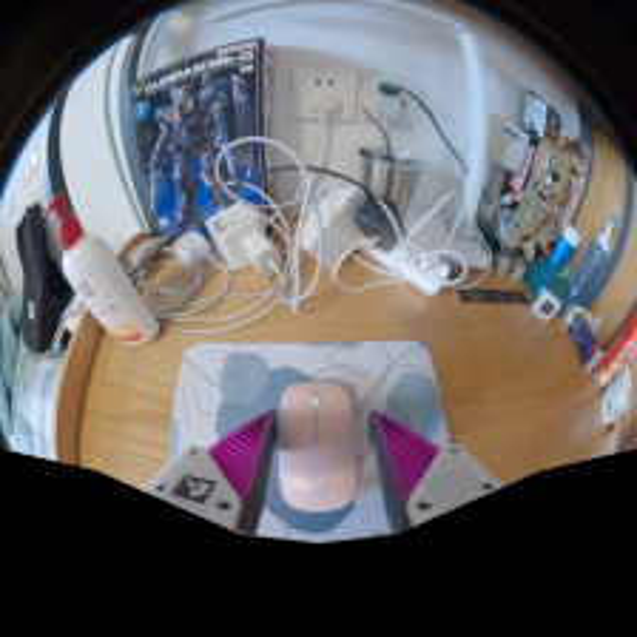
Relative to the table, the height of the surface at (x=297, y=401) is 0.036 m.
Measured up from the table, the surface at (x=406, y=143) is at 0.140 m.
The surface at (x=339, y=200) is 0.095 m above the table.
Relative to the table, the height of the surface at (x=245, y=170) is 0.110 m.
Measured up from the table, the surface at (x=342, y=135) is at 0.139 m.
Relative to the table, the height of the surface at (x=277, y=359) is 0.000 m.
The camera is 0.222 m above the table.
